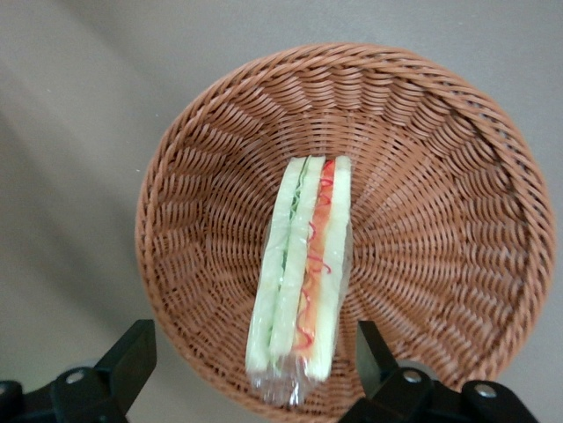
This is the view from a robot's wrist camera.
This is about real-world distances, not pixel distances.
Operator: Measure the spot at (431, 333) to the spot at (196, 283), straight line. No need to be exact.
Robot: approx. 204 mm
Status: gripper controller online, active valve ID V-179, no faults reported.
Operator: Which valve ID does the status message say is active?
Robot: The active valve ID is V-179.
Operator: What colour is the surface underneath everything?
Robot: The surface is grey.
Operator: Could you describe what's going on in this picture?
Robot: A round, reddish-brown woven basket sits on a plain grey surface, with a wrapped sandwich lying inside it. The sandwich has white bread with green and orange-red layers showing. Two black gripper fingers reach in from the bottom of the view.
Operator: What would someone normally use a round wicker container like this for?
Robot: It is normally used for holding, carrying or serving things such as bread, fruit or small household items.
